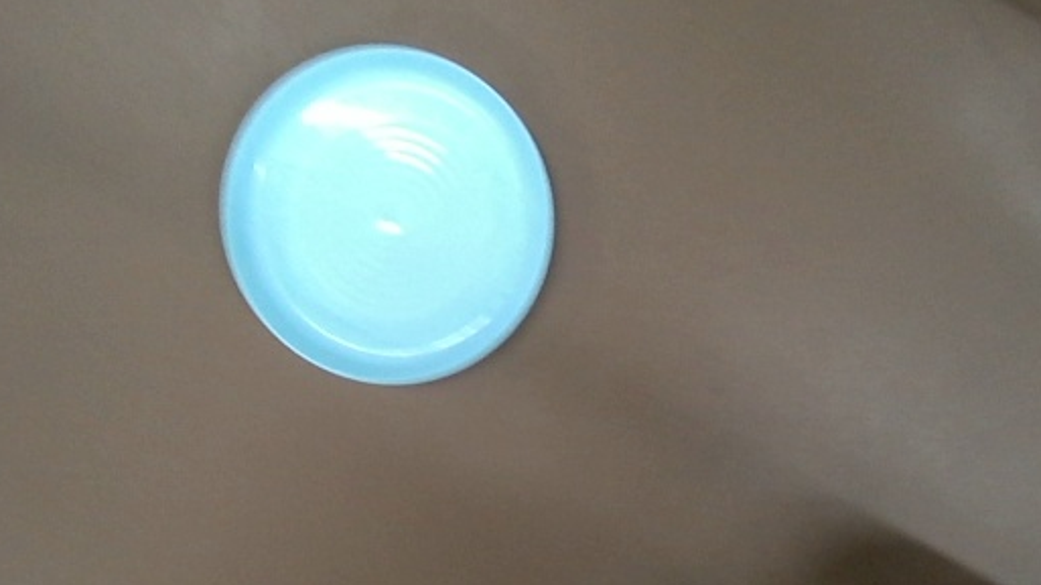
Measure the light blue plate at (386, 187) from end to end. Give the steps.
Real size ≈ 18.6 cm
Edges: (387, 47), (387, 382)
Apparent size = 382 − 47 = 335 px
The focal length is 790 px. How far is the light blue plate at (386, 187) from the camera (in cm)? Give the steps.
Depth = focal length × real size ÷ apparent size = 790 × 18.6 ÷ 335 = 43.9 cm
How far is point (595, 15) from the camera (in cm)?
43.6
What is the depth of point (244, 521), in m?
0.501
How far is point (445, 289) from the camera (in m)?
0.461
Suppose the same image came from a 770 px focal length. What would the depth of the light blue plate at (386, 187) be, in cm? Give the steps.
Depth = focal length × real size ÷ apparent size = 770 × 18.6 ÷ 335 = 42.8 cm
